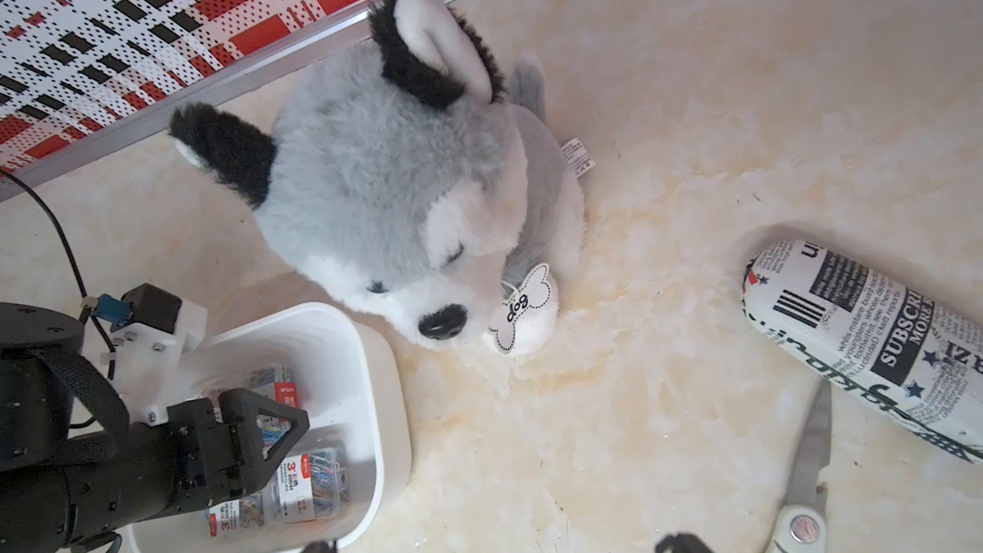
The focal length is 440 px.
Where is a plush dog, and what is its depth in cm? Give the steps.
Pixel: (407, 186)
Edge pixels: (295, 268), (500, 73)
Span in the image = √((500 − 295)² + (268 − 73)²) = 283 px
True span ≈ 10.6 cm
Distance from the camera = focal length × true span ÷ span in the image = 440 × 10.6 ÷ 283 = 16.5 cm
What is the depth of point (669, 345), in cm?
31.3
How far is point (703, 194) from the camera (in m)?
0.32
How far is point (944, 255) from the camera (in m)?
0.27
